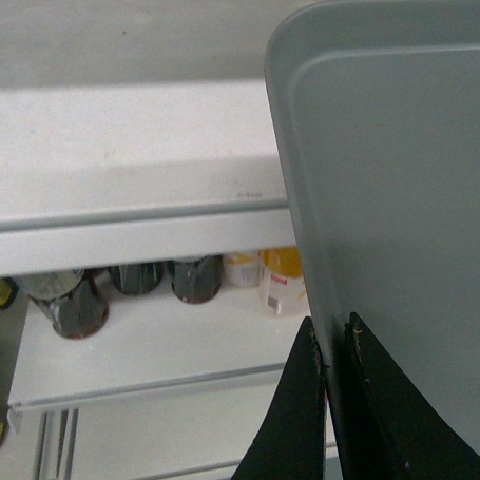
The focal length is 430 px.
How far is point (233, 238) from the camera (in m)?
0.270
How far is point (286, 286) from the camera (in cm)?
48.2
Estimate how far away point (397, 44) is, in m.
0.147
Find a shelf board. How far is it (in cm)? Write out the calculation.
Pixel: (157, 342)
Endpoints: (18, 355), (266, 310)
Size in the image = √((266 − 18)² + (355 − 310)²) = 252 px
Physical size ≈ 29.5 cm
Distance = focal length × physical size / size in the image = 430 × 29.5 / 252 = 50.3 cm
